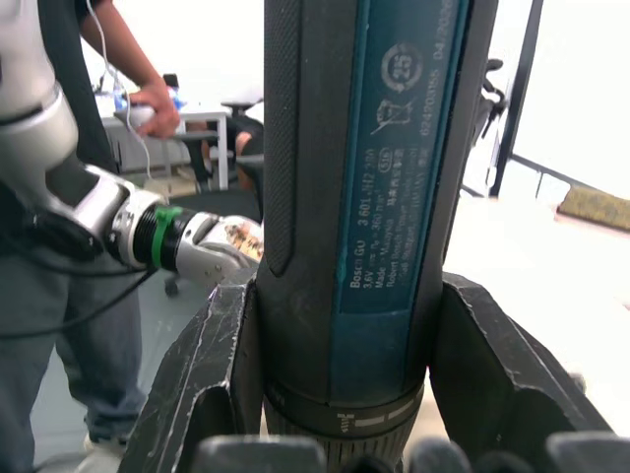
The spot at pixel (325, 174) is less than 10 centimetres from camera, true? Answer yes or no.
Yes.
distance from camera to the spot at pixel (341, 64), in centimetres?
5.6 centimetres, roughly.
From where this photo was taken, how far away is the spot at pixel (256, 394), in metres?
Roughly 0.071 metres.
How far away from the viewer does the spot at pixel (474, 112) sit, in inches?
Looks like 2.4 inches.
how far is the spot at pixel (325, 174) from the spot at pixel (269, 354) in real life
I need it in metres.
0.039 metres
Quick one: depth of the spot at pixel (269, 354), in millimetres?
78 millimetres or so.
